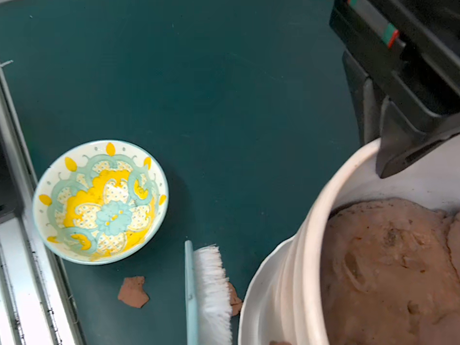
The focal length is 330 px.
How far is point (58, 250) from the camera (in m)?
0.29
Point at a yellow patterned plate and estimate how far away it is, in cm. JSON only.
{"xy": [102, 189], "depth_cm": 36.2}
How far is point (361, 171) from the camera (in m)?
0.18
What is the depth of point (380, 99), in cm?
16.5
